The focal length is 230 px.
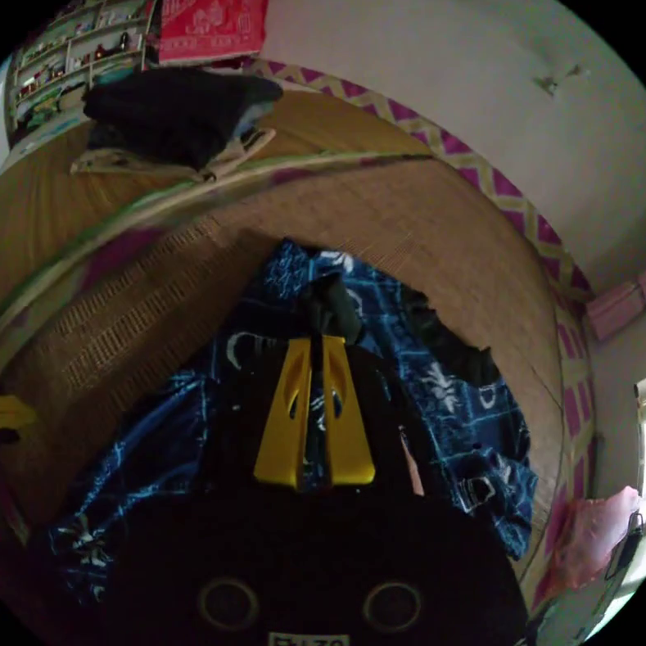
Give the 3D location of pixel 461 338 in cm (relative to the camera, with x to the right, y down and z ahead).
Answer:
(29.7, 2.9, 44.5)

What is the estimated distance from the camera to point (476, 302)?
0.533m

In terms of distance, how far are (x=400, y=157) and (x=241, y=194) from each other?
91.5 cm

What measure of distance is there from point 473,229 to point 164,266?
103.7cm

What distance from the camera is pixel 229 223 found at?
0.386 m

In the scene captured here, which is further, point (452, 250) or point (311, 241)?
point (452, 250)

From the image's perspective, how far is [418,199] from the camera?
0.721 meters

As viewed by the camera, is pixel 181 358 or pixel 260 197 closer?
pixel 181 358

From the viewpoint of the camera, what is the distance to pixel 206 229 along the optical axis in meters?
0.364

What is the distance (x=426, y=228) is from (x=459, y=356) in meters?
0.420

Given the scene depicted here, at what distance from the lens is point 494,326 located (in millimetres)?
516

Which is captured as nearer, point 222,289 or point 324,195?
point 222,289

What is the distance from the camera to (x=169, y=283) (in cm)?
29.7

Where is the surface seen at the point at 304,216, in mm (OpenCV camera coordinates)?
(-39, -224, 460)

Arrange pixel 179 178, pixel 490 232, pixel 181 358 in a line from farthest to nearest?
pixel 490 232
pixel 179 178
pixel 181 358

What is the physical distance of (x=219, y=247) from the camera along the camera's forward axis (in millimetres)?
355

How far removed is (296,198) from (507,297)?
71.3cm

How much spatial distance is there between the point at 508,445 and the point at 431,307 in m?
0.330

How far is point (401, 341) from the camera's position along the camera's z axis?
1.189ft

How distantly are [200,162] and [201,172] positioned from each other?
0.058 metres

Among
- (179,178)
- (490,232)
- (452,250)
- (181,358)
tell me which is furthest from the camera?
(490,232)

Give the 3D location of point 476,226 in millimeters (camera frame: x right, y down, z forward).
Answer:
(670, -429, 837)

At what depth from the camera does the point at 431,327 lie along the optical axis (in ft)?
1.293
